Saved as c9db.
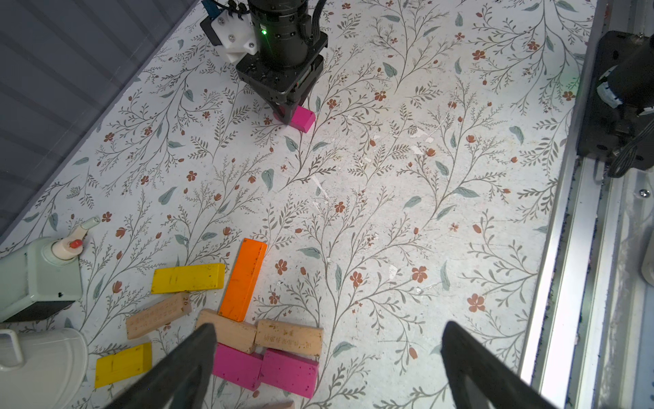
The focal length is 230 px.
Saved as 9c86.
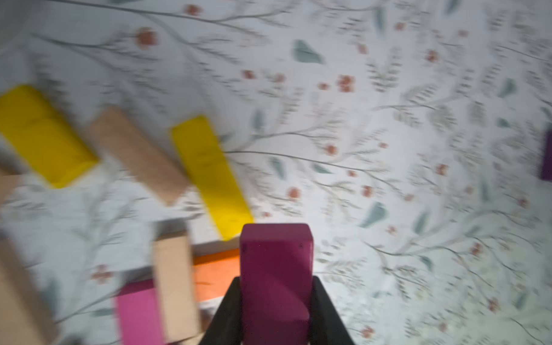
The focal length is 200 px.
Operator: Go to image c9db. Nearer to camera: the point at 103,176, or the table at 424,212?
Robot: the table at 424,212
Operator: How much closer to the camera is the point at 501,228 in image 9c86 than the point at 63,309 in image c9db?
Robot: 6.2 centimeters
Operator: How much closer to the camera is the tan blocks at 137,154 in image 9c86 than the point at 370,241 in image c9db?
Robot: 14.4 centimeters
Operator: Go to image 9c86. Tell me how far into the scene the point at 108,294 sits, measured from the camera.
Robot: 15.4 centimeters
